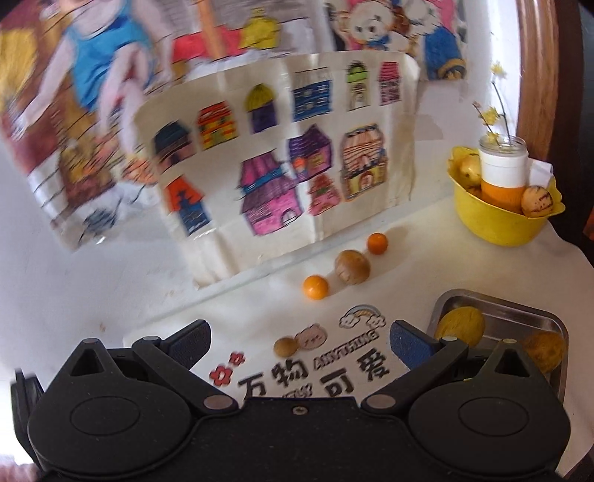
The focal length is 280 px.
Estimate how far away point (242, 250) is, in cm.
37.7
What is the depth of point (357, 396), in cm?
27.8
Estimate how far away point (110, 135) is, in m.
0.226
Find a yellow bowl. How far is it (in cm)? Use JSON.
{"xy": [500, 226], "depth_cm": 33.0}
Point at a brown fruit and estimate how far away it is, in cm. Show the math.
Location: (351, 266)
Edges: (334, 267), (370, 267)
Span in pixels = 370 - 334 = 36 px
Real span ~ 4.9 cm
Depth = focal length * real span / span in pixels = 280 * 4.9 / 36 = 38.1 cm
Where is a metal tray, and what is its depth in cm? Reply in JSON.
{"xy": [506, 318], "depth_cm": 28.8}
